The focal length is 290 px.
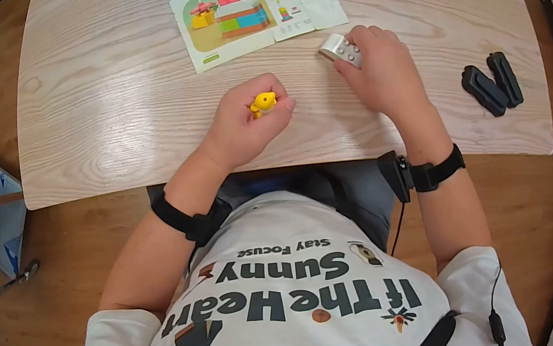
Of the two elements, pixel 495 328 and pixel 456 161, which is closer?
pixel 495 328

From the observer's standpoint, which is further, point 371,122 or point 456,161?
point 371,122

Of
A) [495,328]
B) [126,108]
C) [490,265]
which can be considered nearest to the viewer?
[495,328]

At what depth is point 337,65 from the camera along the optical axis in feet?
1.21

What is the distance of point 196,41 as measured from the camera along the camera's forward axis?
0.38 m

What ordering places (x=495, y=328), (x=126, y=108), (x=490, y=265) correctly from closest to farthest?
(x=495, y=328), (x=490, y=265), (x=126, y=108)

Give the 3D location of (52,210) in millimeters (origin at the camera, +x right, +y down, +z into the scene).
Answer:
(-1167, 136, 1147)

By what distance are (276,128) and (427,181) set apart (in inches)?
7.45

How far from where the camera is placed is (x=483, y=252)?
280mm

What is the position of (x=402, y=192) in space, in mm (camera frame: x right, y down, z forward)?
(169, 21, 360)

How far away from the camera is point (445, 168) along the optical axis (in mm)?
300

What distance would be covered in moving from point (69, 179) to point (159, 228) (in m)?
0.23

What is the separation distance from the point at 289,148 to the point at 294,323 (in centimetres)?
24.9

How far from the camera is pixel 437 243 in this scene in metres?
0.34

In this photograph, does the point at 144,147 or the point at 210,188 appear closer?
the point at 210,188

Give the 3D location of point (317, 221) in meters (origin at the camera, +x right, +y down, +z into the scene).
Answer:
(0.049, 0.058, 0.340)

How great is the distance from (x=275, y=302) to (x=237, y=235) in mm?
128

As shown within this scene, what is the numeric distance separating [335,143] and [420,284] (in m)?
0.23

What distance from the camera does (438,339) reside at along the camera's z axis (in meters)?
0.17

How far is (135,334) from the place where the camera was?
226 millimetres

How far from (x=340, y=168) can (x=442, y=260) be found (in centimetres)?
30.9

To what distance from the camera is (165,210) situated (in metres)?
0.31

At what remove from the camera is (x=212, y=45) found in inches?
14.94
